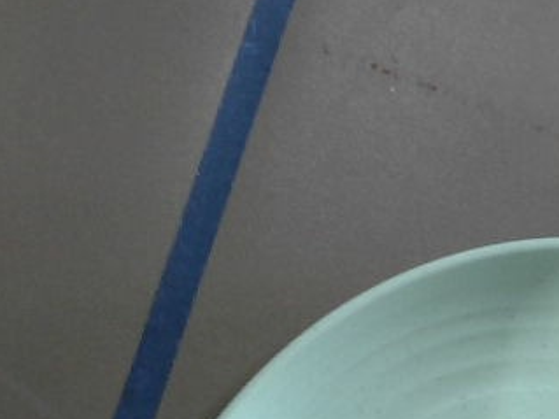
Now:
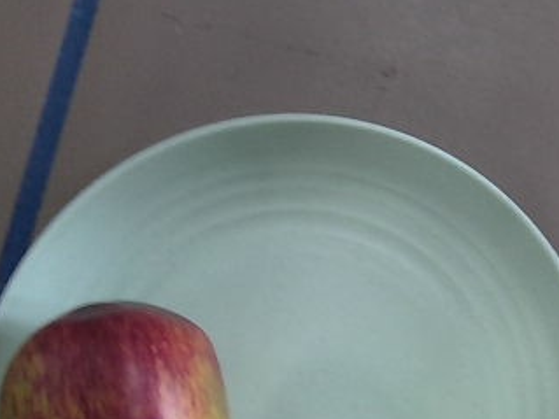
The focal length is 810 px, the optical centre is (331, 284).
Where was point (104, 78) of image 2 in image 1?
[283, 145]
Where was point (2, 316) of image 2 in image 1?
out of view
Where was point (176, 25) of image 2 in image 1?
[386, 80]
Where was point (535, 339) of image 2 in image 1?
out of view
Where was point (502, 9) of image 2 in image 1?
out of view
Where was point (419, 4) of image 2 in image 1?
out of view
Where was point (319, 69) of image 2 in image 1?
out of view
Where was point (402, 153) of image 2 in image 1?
out of view
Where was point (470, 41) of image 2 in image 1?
out of view
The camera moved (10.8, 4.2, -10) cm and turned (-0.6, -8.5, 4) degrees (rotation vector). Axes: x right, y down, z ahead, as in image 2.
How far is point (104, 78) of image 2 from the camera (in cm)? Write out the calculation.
Same point in image 1: (283, 145)
Lens distortion: small
Corrected for the turn = (283, 145) rotated by (0.6, 8.5, -4) degrees = (393, 136)
Disparity in x = 393 − 104 = 289 px
Pixels from centre = 393 − 331 = 62 px
Depth = (focal length × move right − pixels from centre × move ahead) / disparity = (810 × 10.8 − 62 × (-10)) / 289 = (8748 − (-620)) / 289 = 9368 / 289 = 32.4 cm
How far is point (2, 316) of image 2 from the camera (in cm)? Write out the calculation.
Same point in image 1: out of view, so can't triangulate
Estimated depth ≈ 28.2 cm
